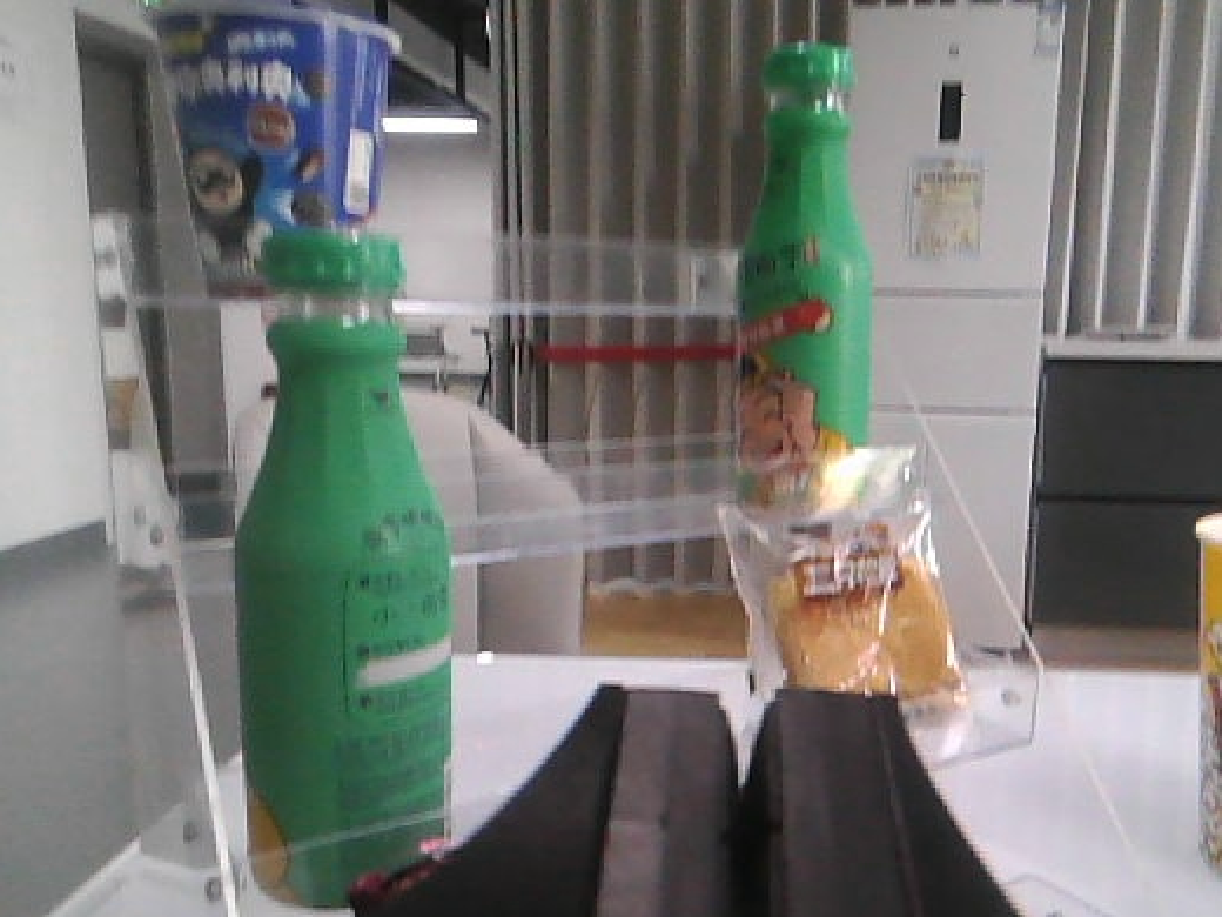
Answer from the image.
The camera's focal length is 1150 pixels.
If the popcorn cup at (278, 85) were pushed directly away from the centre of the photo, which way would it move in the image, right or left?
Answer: left
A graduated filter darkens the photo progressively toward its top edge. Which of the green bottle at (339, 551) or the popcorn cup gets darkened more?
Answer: the popcorn cup
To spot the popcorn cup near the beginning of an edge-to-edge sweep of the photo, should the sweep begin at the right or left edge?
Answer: left
